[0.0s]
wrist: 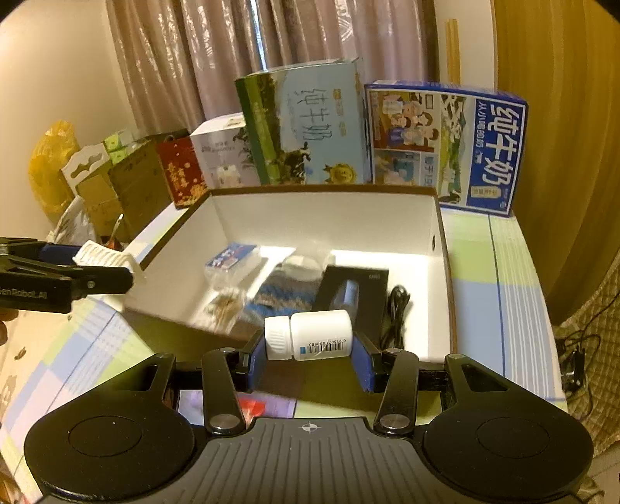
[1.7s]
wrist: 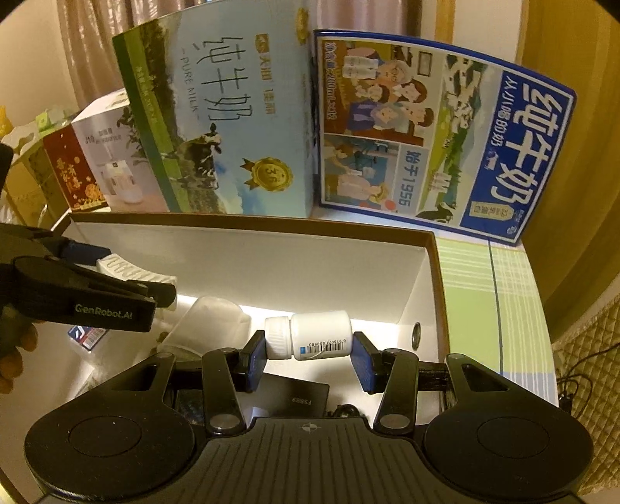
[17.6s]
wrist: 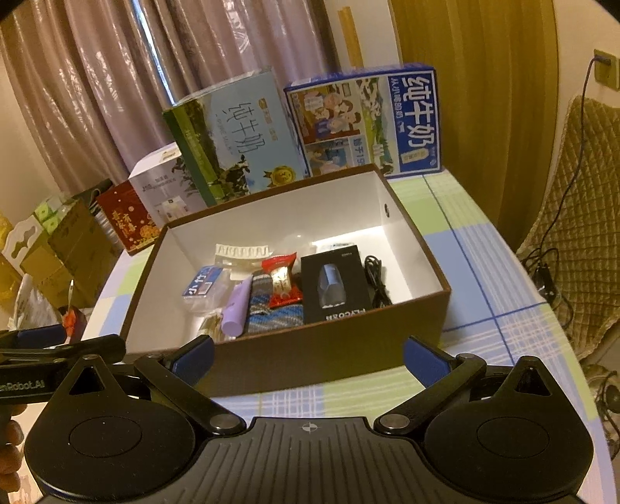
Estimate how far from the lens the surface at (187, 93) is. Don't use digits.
One hundred eleven centimetres.
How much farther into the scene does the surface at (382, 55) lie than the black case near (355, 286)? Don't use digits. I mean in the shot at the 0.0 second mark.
Sixty-nine centimetres.
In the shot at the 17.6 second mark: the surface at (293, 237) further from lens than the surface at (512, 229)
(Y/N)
N.
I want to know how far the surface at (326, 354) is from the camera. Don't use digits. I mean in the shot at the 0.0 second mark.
Thirteen centimetres.
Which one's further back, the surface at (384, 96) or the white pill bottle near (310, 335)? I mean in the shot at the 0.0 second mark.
The surface at (384, 96).
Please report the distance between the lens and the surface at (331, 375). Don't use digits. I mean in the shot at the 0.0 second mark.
Twenty-two centimetres.
